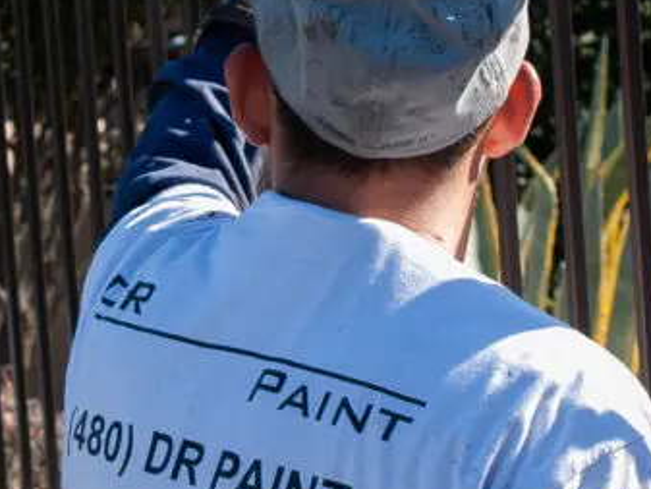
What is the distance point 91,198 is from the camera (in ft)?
10.6

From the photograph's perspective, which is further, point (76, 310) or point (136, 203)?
point (76, 310)

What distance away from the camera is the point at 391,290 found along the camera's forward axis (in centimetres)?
132

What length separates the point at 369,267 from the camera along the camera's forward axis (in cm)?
134

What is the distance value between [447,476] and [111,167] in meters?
5.12

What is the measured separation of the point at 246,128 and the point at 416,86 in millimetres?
278

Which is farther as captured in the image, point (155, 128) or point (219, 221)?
point (155, 128)

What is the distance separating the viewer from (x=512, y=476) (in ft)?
3.96

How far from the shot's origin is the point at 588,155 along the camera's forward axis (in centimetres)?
510

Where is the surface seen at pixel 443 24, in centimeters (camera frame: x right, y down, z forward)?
(9, -16, 134)

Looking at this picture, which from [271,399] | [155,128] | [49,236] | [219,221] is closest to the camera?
[271,399]

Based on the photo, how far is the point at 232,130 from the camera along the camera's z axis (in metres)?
1.98

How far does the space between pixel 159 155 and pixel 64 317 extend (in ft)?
15.6

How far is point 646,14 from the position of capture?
30.2ft

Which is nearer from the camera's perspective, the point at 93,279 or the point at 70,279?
the point at 93,279

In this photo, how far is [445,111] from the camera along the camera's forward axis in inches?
53.6

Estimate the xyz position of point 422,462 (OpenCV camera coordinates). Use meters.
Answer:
(0.07, 0.15, 1.24)

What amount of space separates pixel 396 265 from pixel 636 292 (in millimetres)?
937

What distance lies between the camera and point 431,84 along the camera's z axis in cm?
134

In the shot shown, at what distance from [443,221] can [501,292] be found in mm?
115

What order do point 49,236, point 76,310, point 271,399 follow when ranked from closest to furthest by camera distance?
point 271,399 → point 76,310 → point 49,236

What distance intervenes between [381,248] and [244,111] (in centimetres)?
29

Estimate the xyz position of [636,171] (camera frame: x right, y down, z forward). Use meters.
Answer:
(0.37, -0.09, 2.19)
